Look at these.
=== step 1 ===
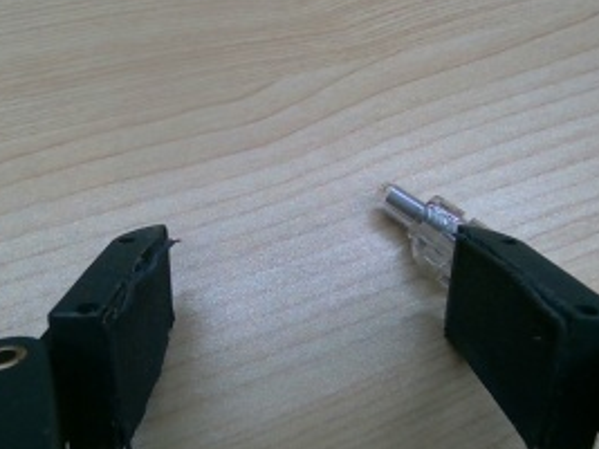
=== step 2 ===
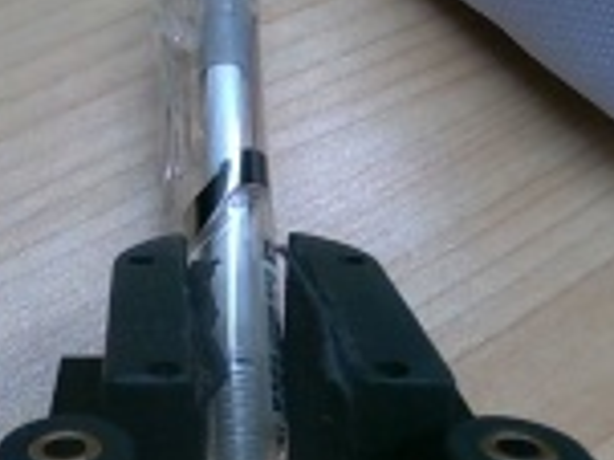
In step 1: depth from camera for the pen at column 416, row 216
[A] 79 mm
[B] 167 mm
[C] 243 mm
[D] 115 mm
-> [D] 115 mm
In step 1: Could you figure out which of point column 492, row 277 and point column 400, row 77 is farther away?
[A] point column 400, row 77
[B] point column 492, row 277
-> [A] point column 400, row 77
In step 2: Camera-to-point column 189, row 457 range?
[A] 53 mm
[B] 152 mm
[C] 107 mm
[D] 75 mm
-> [D] 75 mm
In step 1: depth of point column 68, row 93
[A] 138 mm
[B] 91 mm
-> [A] 138 mm
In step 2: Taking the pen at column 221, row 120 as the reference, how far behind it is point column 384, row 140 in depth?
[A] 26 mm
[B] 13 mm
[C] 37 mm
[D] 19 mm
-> [C] 37 mm
